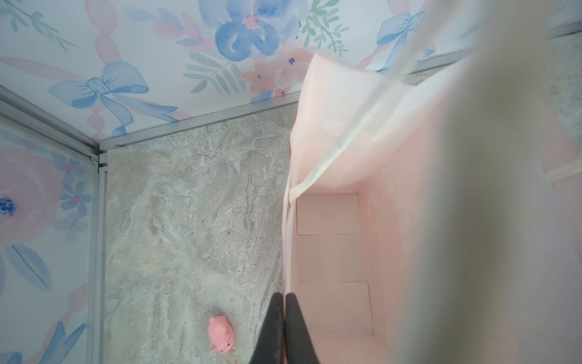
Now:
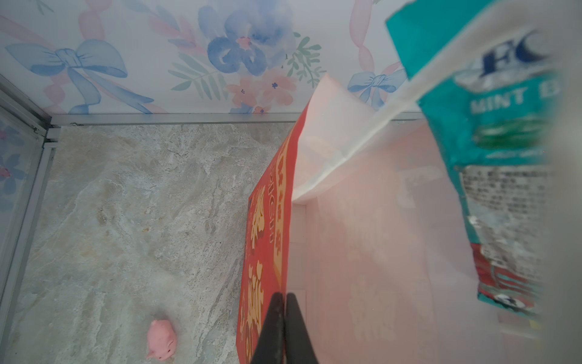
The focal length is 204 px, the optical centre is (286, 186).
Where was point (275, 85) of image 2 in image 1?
[292, 60]
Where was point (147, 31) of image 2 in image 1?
[154, 38]
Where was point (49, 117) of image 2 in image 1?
[98, 144]
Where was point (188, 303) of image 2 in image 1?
[240, 299]
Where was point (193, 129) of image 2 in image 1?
[218, 128]
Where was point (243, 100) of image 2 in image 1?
[261, 86]
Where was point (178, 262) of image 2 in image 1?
[225, 261]
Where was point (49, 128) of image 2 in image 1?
[100, 154]
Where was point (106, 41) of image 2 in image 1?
[122, 61]
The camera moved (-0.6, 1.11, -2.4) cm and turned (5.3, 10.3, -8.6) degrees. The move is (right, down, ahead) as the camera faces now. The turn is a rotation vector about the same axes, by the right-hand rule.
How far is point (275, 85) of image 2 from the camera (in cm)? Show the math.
Same point in image 1: (292, 60)
Lens distortion: small, but non-square pixels can throw off triangulation
Depth ≈ 42.5 cm
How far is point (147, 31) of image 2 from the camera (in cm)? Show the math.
Same point in image 1: (154, 38)
Lens distortion: small, but non-square pixels can throw off triangulation
Depth ≈ 30.1 cm
